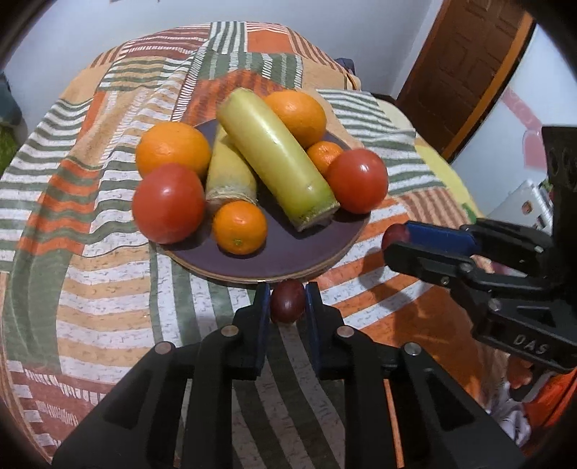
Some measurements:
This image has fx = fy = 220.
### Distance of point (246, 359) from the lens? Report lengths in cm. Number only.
6.7

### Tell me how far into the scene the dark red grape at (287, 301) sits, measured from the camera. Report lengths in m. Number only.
0.111

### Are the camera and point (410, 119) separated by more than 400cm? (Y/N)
N

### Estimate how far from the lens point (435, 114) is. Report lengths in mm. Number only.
1404

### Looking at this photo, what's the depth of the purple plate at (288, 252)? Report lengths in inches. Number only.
5.9

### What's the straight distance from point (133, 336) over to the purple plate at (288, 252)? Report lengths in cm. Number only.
12.1

